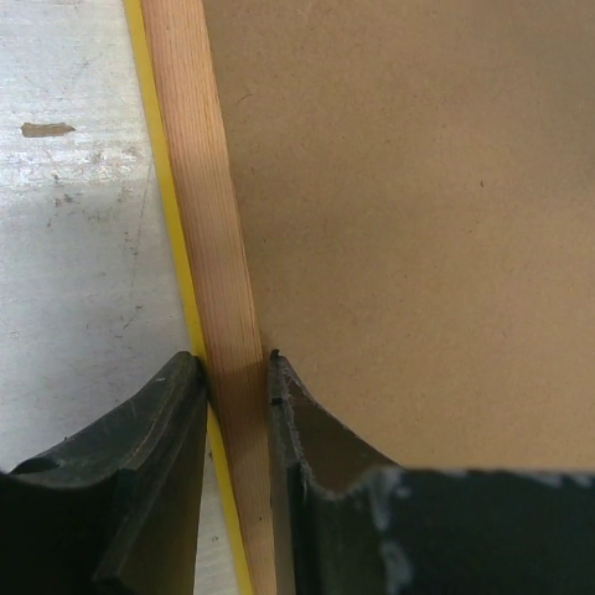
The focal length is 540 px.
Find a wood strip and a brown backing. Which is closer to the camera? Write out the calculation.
Wood strip: at (176, 31), depth ≈ 12.9 cm
Brown backing: at (505, 155), depth ≈ 17.3 cm
Depths: 12.9 < 17.3
Answer: wood strip
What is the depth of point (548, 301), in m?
0.187
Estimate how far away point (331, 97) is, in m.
0.152
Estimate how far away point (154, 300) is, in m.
0.150
